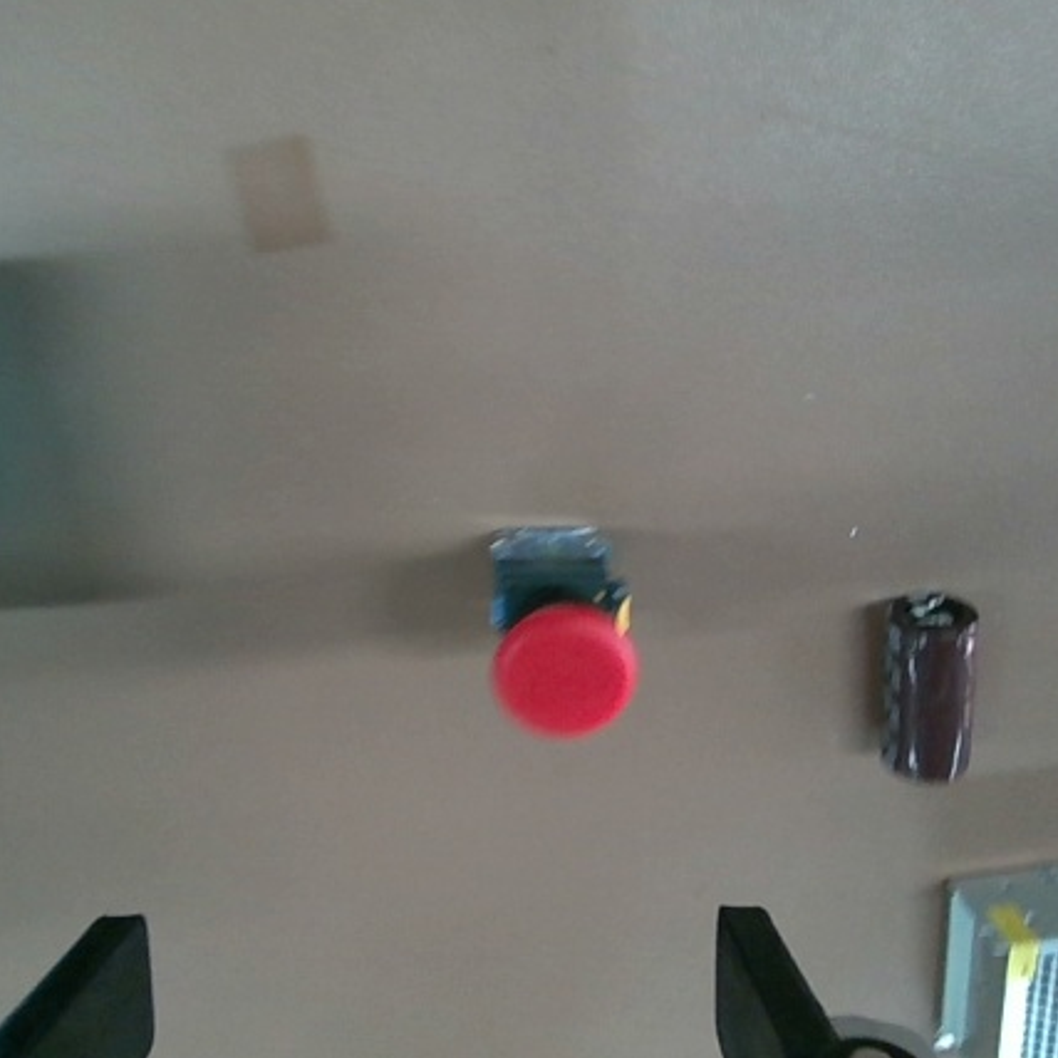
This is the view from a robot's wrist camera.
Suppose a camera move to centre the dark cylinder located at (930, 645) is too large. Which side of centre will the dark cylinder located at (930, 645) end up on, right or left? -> Left
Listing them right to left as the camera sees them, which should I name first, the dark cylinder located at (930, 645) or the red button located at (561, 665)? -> The dark cylinder
